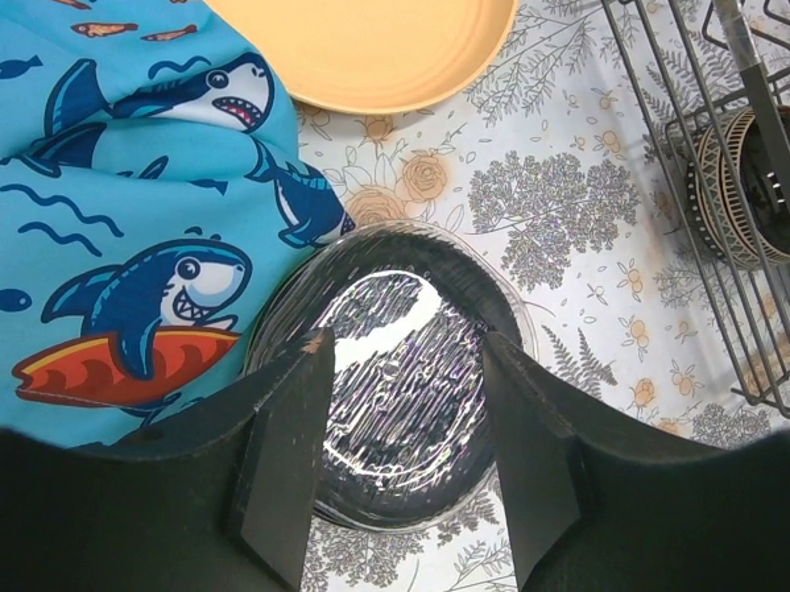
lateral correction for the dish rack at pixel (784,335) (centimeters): 30 to the right
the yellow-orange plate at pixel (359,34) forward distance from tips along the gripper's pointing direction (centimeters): 21
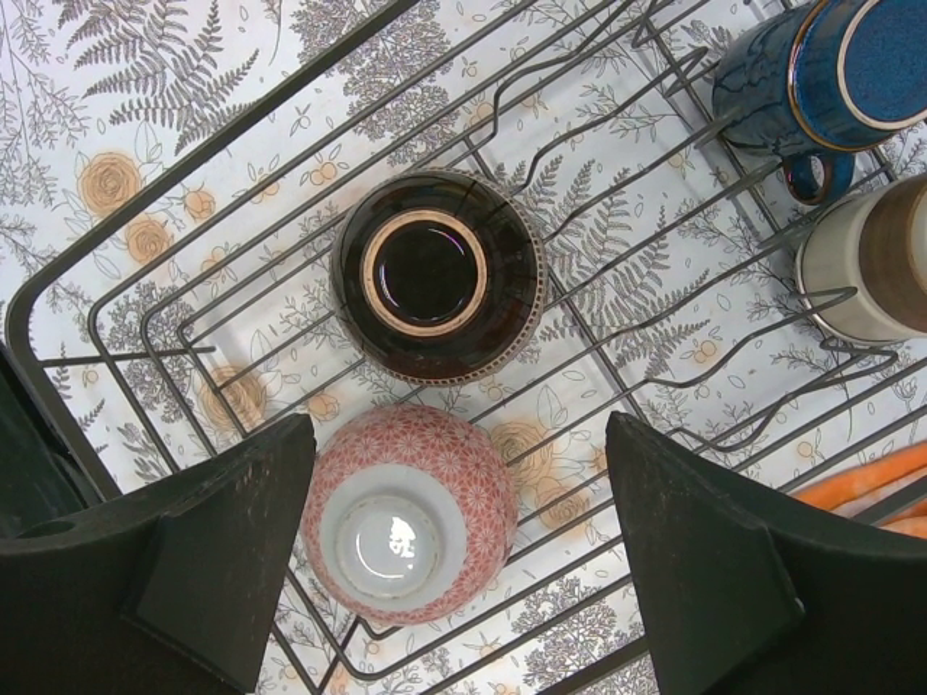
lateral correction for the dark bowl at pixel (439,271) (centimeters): 1 to the left
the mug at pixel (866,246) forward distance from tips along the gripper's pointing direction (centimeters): 10
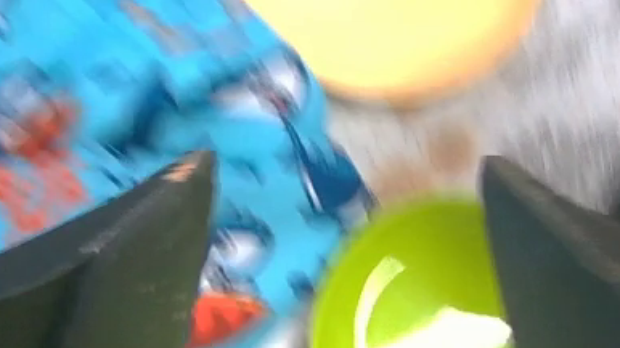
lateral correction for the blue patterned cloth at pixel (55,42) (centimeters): 15 to the left
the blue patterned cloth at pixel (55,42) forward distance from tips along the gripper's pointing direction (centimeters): 14
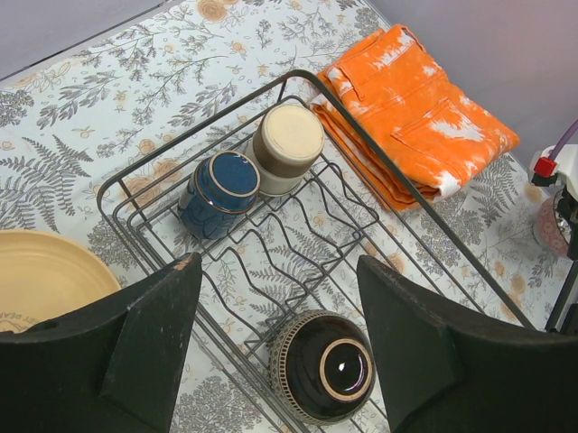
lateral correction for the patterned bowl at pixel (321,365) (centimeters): 4 to the right
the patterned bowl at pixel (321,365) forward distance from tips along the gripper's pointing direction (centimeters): 2
